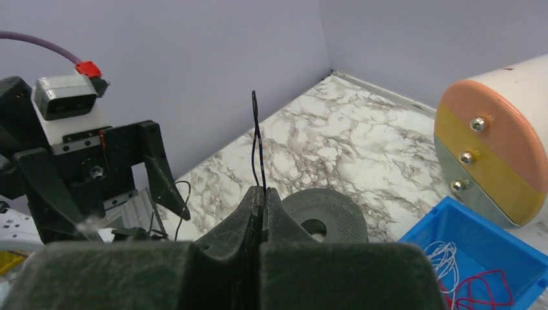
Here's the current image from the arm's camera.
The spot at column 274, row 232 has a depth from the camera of 85 mm.
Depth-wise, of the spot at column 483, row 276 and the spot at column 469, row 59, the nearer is the spot at column 483, row 276.
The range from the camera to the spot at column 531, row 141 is 334 mm.
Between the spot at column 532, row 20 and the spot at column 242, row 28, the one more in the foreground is the spot at column 532, row 20.
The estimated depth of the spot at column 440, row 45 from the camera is 611 mm.
